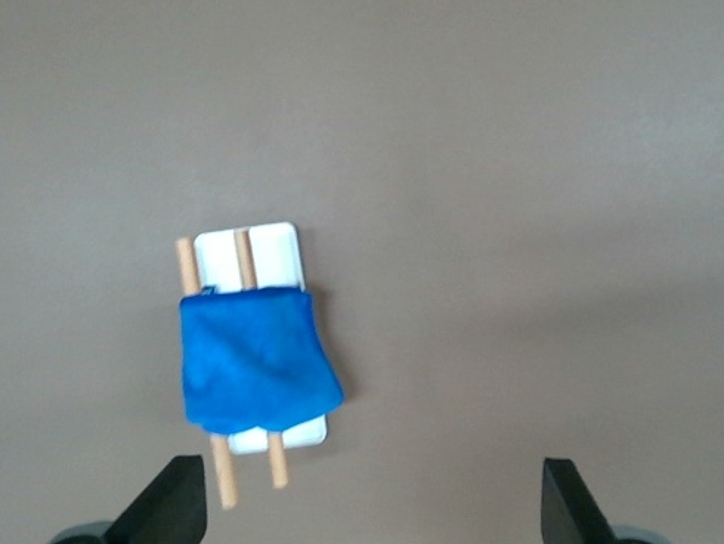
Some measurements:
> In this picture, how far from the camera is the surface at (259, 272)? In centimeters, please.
62.3 cm, roughly.
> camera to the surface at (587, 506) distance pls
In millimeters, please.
Its depth is about 120 mm.
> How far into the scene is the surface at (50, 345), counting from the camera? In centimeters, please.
Maybe 65.0 cm.
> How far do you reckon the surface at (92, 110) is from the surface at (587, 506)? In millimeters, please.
Around 647 mm, point to point.
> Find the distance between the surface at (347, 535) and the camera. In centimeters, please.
Estimated at 64.6 cm.
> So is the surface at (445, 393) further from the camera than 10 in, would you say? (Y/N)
Y
